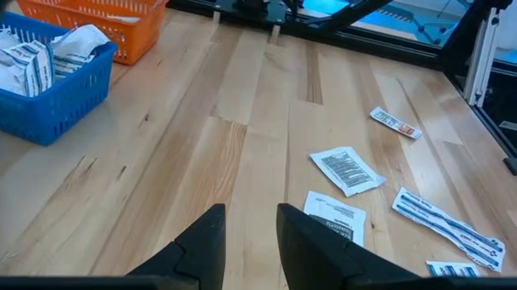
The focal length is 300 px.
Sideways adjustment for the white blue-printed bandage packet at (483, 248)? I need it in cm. 21.3 cm to the right
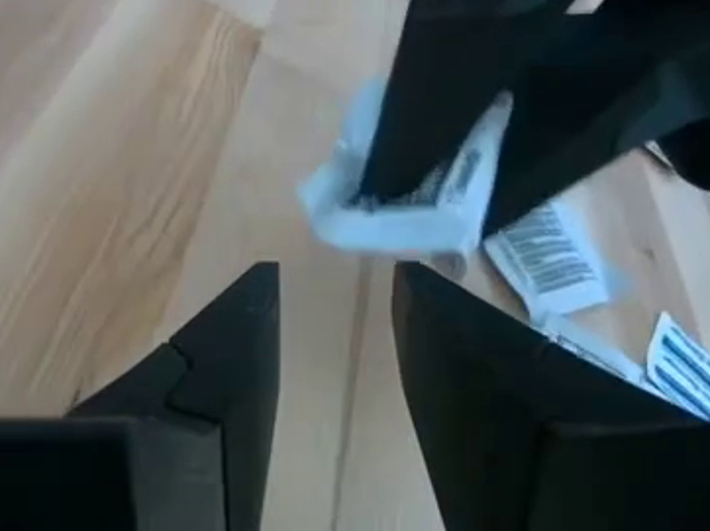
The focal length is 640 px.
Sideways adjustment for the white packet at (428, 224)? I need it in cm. 1.6 cm to the right
